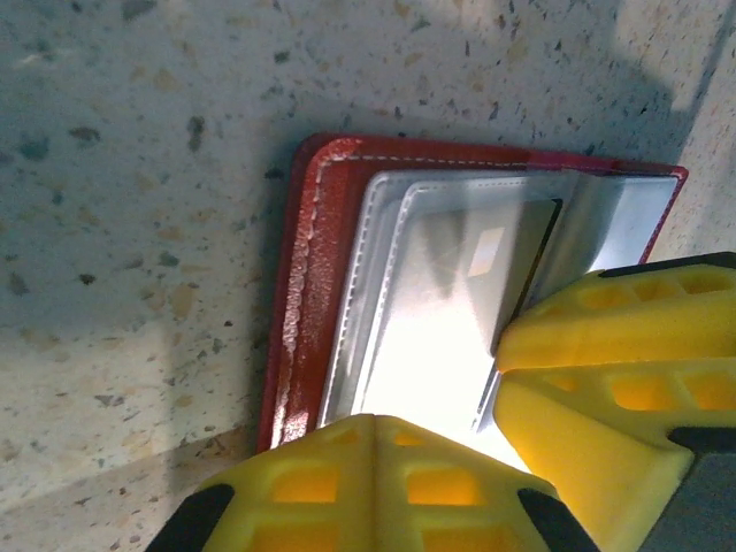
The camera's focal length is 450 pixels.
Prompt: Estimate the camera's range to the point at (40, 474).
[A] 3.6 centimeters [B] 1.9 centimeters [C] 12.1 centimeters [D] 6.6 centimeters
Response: [D] 6.6 centimeters

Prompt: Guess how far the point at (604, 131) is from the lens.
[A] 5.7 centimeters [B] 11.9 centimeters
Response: [B] 11.9 centimeters

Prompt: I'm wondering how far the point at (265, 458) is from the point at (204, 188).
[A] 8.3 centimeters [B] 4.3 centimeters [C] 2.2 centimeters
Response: [B] 4.3 centimeters

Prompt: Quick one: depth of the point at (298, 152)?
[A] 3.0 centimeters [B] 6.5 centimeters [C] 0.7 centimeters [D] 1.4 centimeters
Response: [B] 6.5 centimeters

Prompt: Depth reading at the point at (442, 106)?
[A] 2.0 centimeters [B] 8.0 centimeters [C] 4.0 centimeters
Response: [B] 8.0 centimeters

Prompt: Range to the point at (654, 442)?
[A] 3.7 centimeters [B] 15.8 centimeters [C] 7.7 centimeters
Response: [C] 7.7 centimeters

